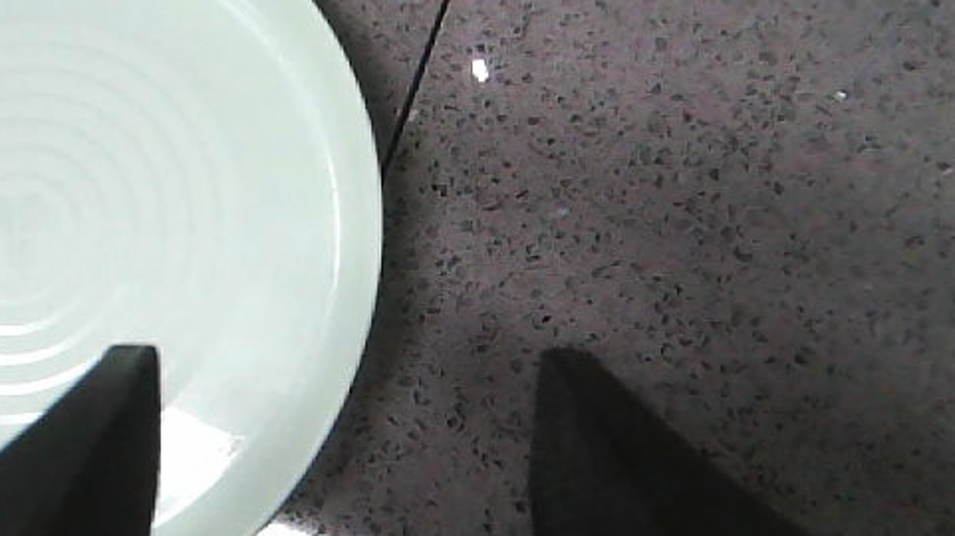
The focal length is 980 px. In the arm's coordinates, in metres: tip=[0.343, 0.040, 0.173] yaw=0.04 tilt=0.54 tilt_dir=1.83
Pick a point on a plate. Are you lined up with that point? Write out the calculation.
Plate: pixel (18, 205)
Where the gripper would land: (397, 373)
Error right in the picture: about -0.092 m
Error up in the picture: about 0.039 m
Picture right, in the arm's axes = (cos(yaw), sin(yaw)) = (cos(0.04), sin(0.04)) = (0.999, 0.040)
Picture up, in the arm's axes = (-sin(yaw), cos(yaw)) = (-0.040, 0.999)
Move = error right * picture right + error up * picture up = -0.092 * (0.999, 0.040) + 0.039 * (-0.040, 0.999) = (-0.093, 0.035) m
Target = tip + move = (0.343, 0.040) + (-0.093, 0.035) = (0.250, 0.075) m
Length of the move = sqrt((-0.093)^2 + 0.035^2) = 0.099 m
Lined up (within 0.02 m)? 0.099 >= 0.02, so no
